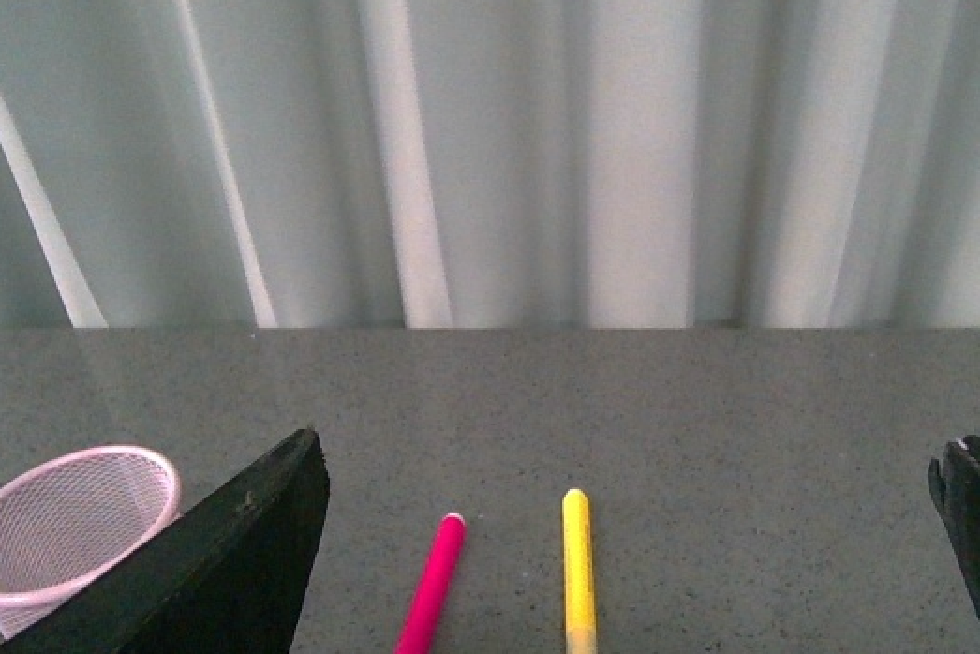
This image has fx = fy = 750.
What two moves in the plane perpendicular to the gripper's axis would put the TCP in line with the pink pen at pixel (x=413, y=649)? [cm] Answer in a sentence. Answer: Aligning the claw with the pink pen at pixel (x=413, y=649) in the gripper's frame takes 8.2cm left and 27.0cm down.
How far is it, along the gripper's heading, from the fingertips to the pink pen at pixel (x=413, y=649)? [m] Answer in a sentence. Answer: The approach depth from the fingertips to the pink pen at pixel (x=413, y=649) is about 0.153m.
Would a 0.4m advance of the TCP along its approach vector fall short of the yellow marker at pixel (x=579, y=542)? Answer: No.
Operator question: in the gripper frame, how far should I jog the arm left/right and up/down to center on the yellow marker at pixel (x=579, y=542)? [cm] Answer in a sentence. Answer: The in-plane displacement from the gripper axis to the yellow marker at pixel (x=579, y=542) amounts to 0.2cm right and 27.0cm down.
